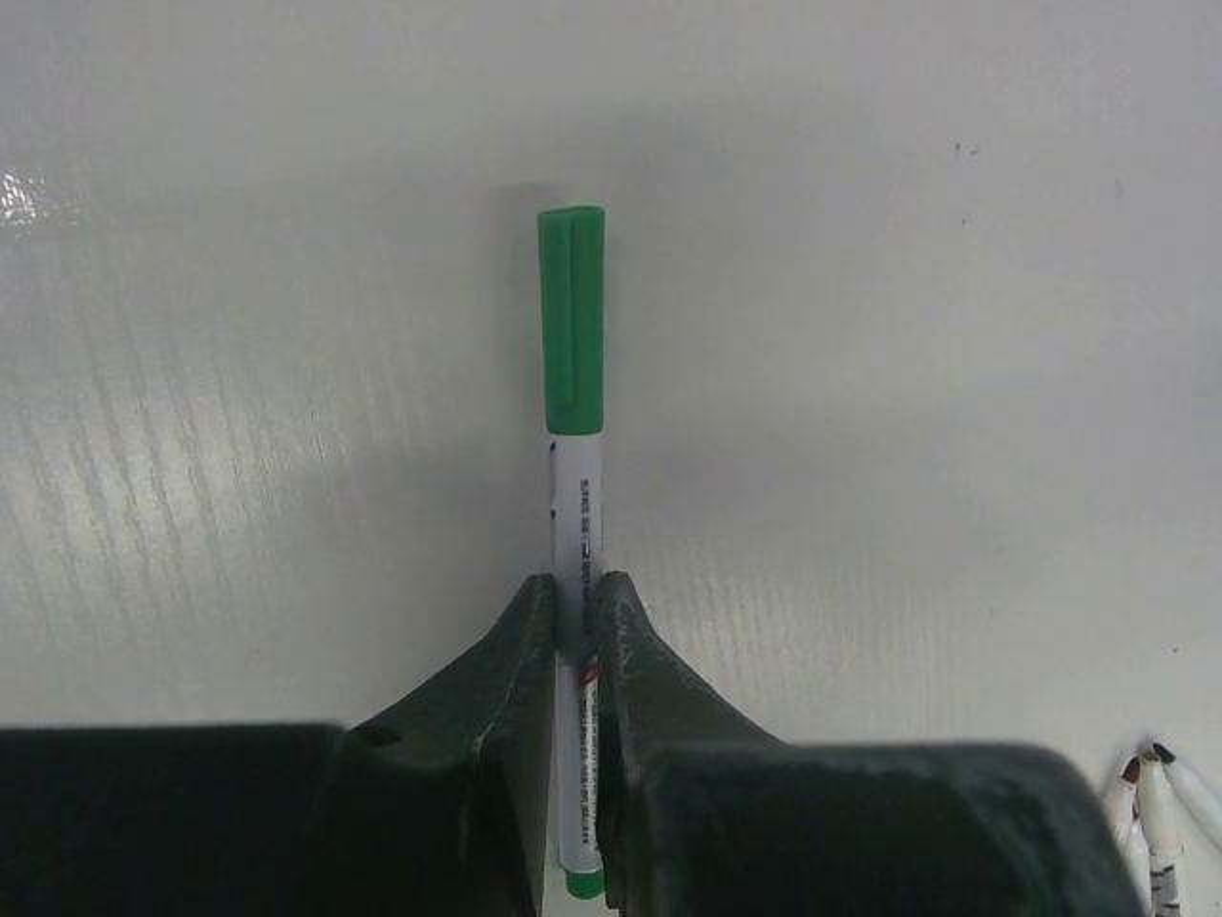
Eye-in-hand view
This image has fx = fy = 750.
What's the 3D distance the white pen at column 575, row 497 to the green pen cap at column 573, row 316? Use cm. A rough figure will do. Return JSON.
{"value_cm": 3}

Jaw opening for the green pen cap? Use cm. A rough figure will do. Return JSON.
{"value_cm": 1}

Work out how long the green pen cap is. Use cm. A rough figure will do. Return JSON.
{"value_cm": 4}

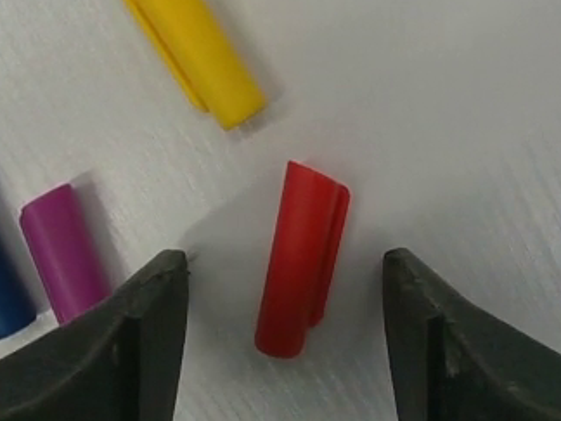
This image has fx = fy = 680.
What's the 3D distance the red cap at column 302, row 259 to the yellow cap at column 189, row 25? Use cm. A rough figure will do. Return JSON.
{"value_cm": 5}

Work out how long the red cap at column 302, row 259 is. Use cm. A rough figure will do. Return JSON.
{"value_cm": 4}

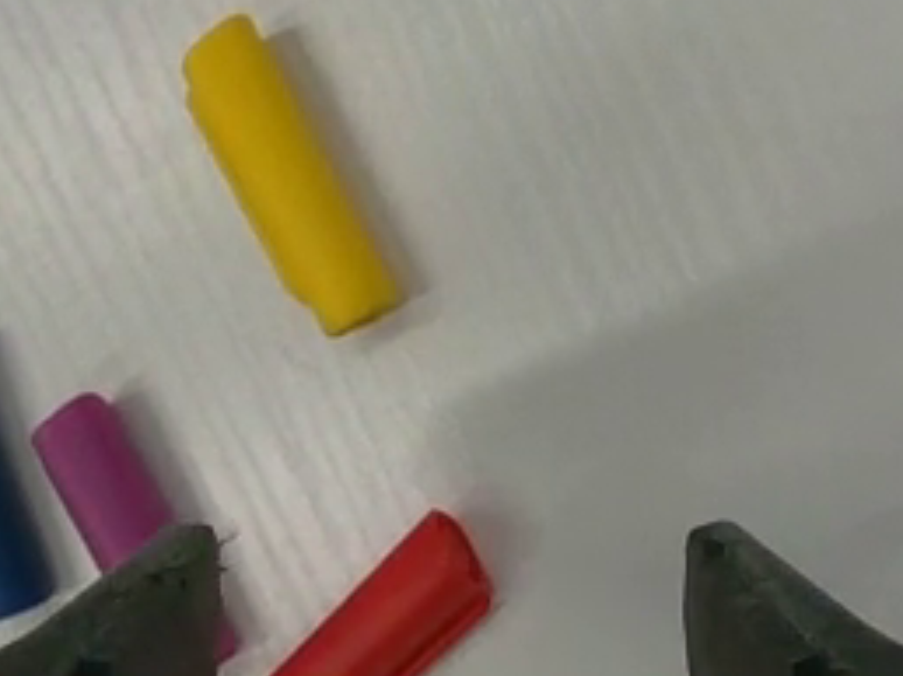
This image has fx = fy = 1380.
What's the 3D distance the yellow cap at column 288, row 173 to the red cap at column 369, row 632? Use cm. A rough figure will do. Return JSON.
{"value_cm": 6}

Work out how long the yellow cap at column 288, row 173 is. Use cm. A rough figure will do. Return JSON.
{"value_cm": 4}

